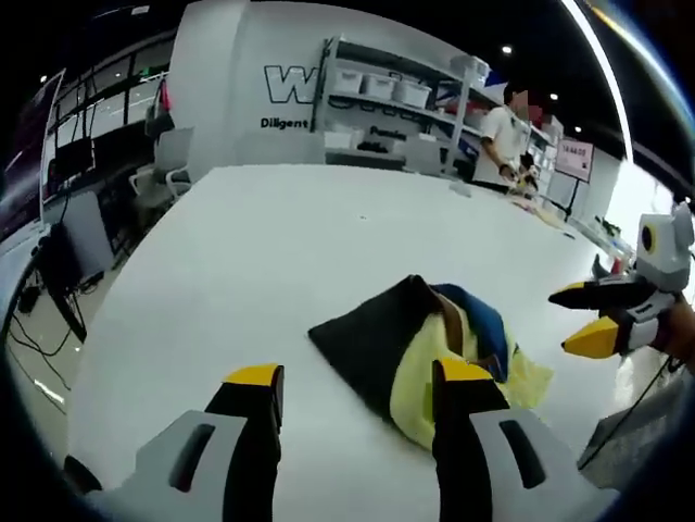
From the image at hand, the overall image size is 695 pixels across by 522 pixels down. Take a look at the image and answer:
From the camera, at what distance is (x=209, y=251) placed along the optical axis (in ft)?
1.055

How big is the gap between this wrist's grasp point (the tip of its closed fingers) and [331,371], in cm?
9.2

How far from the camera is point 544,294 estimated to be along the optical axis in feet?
1.155

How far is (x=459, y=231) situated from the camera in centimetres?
53.5

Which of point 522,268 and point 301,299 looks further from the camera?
point 522,268

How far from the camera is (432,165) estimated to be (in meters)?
2.200

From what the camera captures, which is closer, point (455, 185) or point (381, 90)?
point (455, 185)

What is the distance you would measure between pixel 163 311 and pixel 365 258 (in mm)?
307

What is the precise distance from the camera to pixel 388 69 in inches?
81.15

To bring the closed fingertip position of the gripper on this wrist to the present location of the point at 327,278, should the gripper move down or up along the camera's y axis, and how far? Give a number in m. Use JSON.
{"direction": "up", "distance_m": 0.026}

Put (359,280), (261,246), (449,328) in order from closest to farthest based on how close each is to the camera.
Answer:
(449,328) < (359,280) < (261,246)

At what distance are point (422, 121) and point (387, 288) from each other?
3.132 meters

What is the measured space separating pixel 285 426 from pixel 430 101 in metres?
3.396

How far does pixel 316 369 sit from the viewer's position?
19.8 cm

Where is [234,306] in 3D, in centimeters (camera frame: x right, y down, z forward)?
(-14.0, 5.3, 24.3)

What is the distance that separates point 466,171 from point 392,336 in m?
2.819

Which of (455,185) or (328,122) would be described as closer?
(455,185)

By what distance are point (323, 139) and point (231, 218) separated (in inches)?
30.63

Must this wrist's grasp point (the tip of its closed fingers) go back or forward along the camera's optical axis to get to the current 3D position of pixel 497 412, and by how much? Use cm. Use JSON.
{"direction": "back", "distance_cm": 7.2}

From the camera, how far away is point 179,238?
340mm

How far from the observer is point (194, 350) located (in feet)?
0.595

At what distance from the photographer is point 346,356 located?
0.205 meters

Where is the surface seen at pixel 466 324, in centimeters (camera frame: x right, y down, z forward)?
(11.3, 6.3, 20.3)

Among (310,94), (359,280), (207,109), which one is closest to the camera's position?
(359,280)

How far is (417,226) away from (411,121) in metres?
2.776

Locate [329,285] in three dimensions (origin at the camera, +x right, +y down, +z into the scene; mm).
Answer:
(-30, 32, 300)

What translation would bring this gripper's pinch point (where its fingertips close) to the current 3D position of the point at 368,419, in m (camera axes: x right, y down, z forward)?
(0.016, 0.083, 0.037)
